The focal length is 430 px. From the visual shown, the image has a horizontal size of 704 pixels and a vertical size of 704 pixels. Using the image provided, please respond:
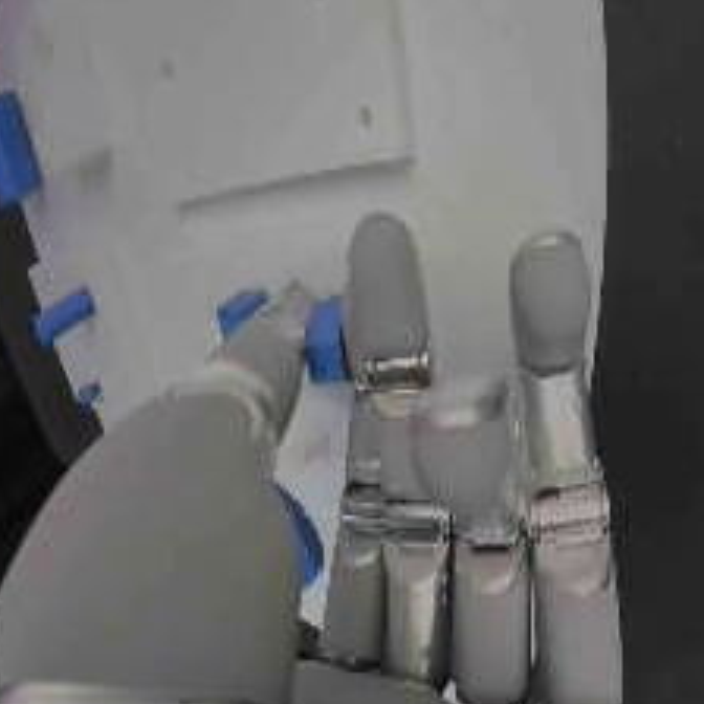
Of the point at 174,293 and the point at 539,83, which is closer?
the point at 539,83

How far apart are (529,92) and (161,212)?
15.8 cm

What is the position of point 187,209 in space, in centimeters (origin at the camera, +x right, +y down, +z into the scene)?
(-7.0, -5.1, 17.5)

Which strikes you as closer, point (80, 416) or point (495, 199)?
point (495, 199)

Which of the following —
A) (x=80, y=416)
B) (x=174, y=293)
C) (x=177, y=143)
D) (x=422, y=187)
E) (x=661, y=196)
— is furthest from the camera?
(x=80, y=416)

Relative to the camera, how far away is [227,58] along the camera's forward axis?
0.420ft

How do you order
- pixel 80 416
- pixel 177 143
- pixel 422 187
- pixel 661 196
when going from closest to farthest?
pixel 661 196, pixel 422 187, pixel 177 143, pixel 80 416

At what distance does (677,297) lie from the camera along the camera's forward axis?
0.313 ft

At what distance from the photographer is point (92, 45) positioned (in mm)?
162

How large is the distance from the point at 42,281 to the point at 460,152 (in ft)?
1.024

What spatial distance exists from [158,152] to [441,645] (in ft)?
0.568

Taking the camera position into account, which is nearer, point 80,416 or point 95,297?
point 95,297

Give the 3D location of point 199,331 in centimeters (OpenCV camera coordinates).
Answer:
(-7.4, -0.9, 20.2)

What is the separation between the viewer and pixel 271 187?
0.484ft

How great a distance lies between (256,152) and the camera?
0.449ft

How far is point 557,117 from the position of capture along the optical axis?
3.75 inches

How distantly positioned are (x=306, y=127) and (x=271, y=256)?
0.133 feet

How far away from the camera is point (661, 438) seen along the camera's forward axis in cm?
10.9

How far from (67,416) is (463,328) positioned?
1.613 ft

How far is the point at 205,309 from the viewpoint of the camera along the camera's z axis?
19.2 cm

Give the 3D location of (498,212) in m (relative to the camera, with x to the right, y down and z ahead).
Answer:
(0.039, -0.031, 0.111)

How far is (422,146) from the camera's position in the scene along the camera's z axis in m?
0.116

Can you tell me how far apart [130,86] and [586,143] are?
17.5 centimetres
